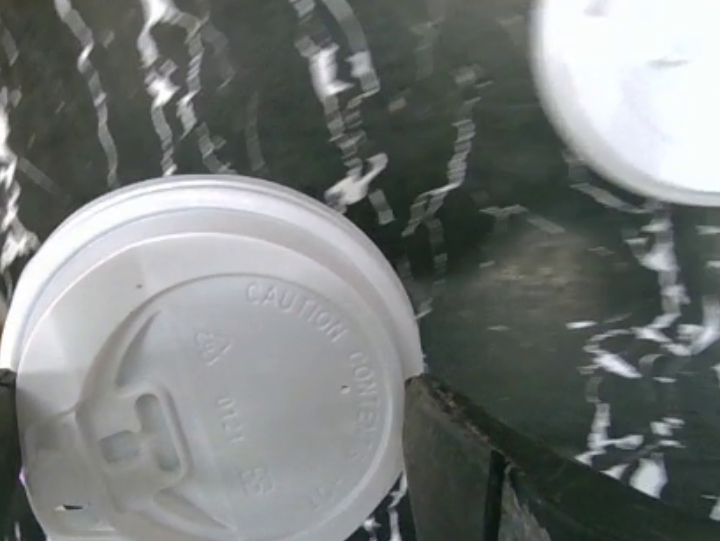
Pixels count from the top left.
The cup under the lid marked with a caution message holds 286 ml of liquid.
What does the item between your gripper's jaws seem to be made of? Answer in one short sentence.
It seems to be made of plastic.
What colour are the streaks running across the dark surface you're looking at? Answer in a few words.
White or pale grey
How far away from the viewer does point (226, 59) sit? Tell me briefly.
The depth is 26.7 cm.
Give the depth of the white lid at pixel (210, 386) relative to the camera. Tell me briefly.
Close to 14.0 cm.
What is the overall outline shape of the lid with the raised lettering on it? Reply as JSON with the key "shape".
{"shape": "round"}
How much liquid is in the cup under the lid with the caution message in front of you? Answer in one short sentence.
The cup holds 286 ml of liquid.
